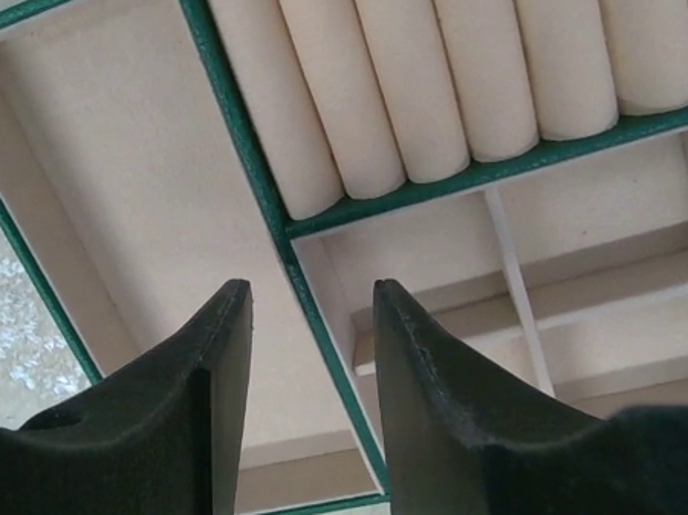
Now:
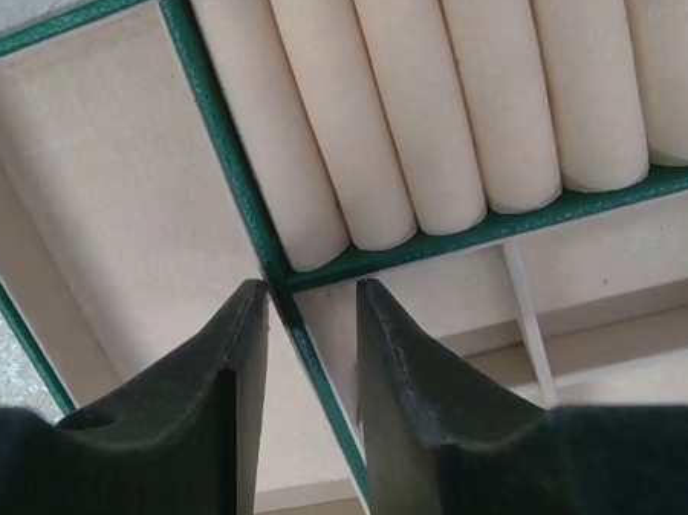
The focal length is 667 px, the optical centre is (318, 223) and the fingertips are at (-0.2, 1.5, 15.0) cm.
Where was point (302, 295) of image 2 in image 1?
[299, 241]
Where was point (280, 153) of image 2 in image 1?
[278, 107]
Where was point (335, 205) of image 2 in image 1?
[329, 157]
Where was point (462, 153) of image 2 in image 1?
[445, 105]
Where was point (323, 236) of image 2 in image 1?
[318, 185]
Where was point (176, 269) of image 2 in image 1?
[184, 226]
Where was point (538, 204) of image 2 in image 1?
[516, 152]
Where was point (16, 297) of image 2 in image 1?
[38, 256]
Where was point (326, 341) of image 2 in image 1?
[324, 290]
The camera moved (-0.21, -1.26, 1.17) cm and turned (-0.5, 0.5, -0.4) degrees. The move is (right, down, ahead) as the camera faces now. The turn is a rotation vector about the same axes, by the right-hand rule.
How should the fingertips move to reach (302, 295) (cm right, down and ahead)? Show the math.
In image 1: (299, 241)
Lens distortion: small
Without the rotation = (299, 241) rotated by (0.5, -0.5, 0.4) degrees = (293, 235)
Shift in y = 235 - 295 = -60 px
Pixels from centre = 235 - 223 = 12 px
Depth = (focal length * move down - pixels from centre * move ahead) / shift = (667 * (-1.26) - 12 * 1.17) / (-60) = (-840.42 - 14.04) / (-60) = -854.46 / (-60) = 14.2 cm
Right of the camera = (x - centre x) * depth / focal length = (302 - 318) * 14.2 / 667 = -0.3 cm
Down from the camera = (y - centre y) * depth / focal length = (295 - 223) * 14.2 / 667 = 1.5 cm
From the fingertips = (right, down, depth) - fingertips = (-0.3, 1.5, 14.2) - (-0.2, 1.5, 15.0) = (-0.1, 0.0, -0.8) cm
If I closed now, would that point be between the fingertips? yes
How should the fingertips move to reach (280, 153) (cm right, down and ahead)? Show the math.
In image 1: (278, 107)
Lens distortion: small
Without the rotation = (278, 107) rotated by (0.5, -0.5, 0.4) degrees = (273, 101)
Shift in y = 101 - 153 = -52 px
Pixels from centre = 101 - 223 = -122 px
Depth = (focal length * move down - pixels from centre * move ahead) / shift = (667 * (-1.26) - (-122) * 1.17) / (-52) = (-840.42 - (-142.74)) / (-52) = -697.68 / (-52) = 13.4 cm
Right of the camera = (x - centre x) * depth / focal length = (280 - 318) * 13.4 / 667 = -0.8 cm
Down from the camera = (y - centre y) * depth / focal length = (153 - 223) * 13.4 / 667 = -1.4 cm
From the fingertips = (right, down, depth) - fingertips = (-0.8, -1.4, 13.4) - (-0.2, 1.5, 15.0) = (-0.6, -2.9, -1.6) cm
If I closed now, would that point be between the fingertips? no
